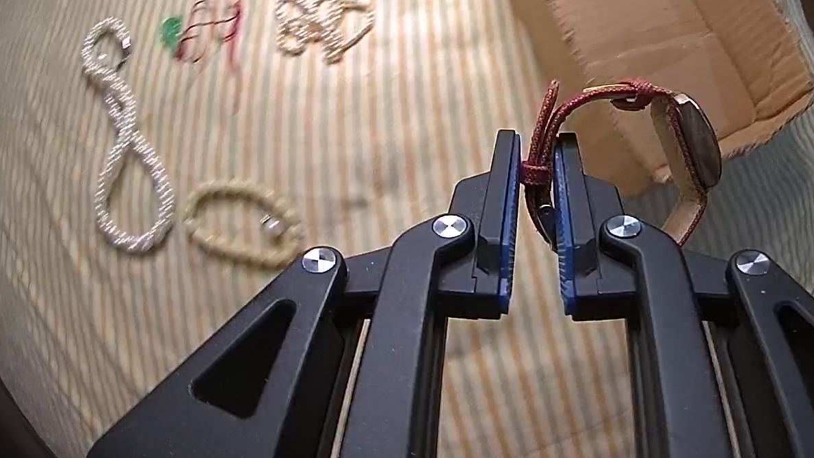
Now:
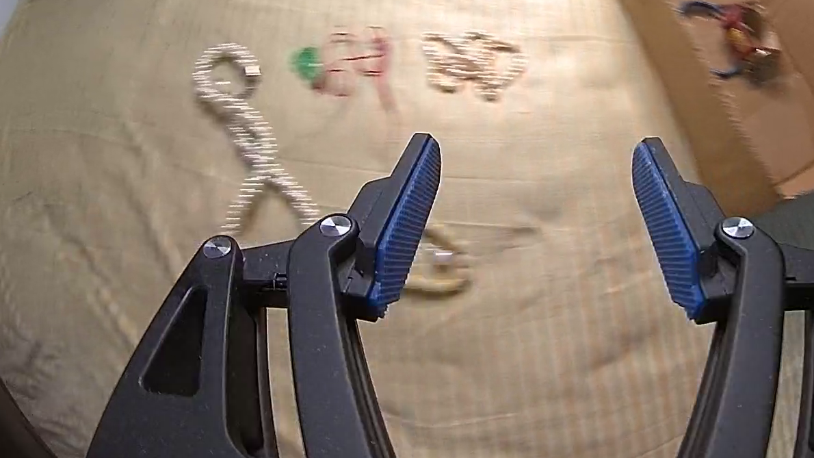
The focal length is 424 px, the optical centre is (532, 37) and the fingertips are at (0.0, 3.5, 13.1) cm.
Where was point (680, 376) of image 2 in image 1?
[546, 378]
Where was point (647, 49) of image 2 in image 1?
[514, 5]
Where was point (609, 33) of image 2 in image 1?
out of view
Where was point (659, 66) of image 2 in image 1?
[527, 22]
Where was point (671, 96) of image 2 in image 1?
[538, 56]
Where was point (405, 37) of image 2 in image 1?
[260, 2]
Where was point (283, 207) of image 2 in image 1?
[143, 174]
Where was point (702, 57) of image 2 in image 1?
[560, 9]
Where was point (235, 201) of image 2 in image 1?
[104, 169]
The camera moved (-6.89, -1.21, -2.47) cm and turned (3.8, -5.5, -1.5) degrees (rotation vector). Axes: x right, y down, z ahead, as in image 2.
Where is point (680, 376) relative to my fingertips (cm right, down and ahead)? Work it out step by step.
In image 1: (546, 378)
Lens distortion: too large to triangulate
Estimated depth ≈ 17.8 cm
Right of the camera ≈ 8.7 cm
Down from the camera ≈ 20.0 cm
From the fingertips = (right, down, depth) - fingertips = (8.7, 20.0, 17.8) - (0.0, 3.5, 13.1) = (8.7, 16.5, 4.7) cm
Would the fingertips close on that exact spot? no
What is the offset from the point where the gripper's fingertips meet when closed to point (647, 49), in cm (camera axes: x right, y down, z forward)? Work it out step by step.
In image 1: (514, 5)
Lens distortion: small
With the camera's turn undone = (514, 5) rotated by (-3.8, 5.5, 1.5) degrees = (555, 33)
Disparity in x = 555 - 647 = -92 px
Pixels from centre = 555 - 532 = 23 px
Depth = (focal length · move right - pixels from centre · move ahead) / disparity = (424 · (-6.89) - 23 · (-2.47)) / (-92) = (-2921.36 - (-56.81)) / (-92) = -2864.55 / (-92) = 31.1 cm
Right of the camera ≈ 8.6 cm
Down from the camera ≈ 0.9 cm
From the fingertips = (right, down, depth) - fingertips = (8.6, 0.9, 31.1) - (0.0, 3.5, 13.1) = (8.6, -2.6, 18.0) cm
Would the fingertips close on that exact spot? no
